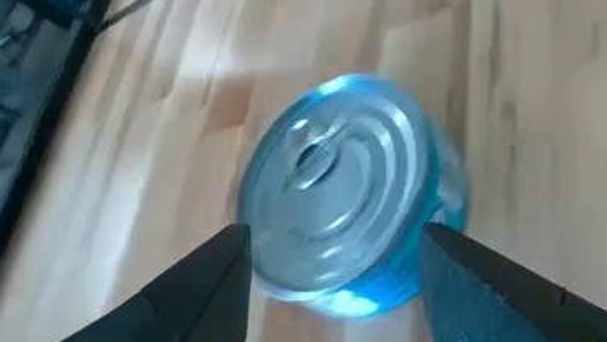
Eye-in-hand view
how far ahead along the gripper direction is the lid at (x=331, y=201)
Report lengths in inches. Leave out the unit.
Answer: 2.9
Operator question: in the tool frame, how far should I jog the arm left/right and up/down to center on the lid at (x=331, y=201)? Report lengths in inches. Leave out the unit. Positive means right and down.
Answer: (0.1, 0.9)
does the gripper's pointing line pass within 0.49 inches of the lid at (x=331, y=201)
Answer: No.
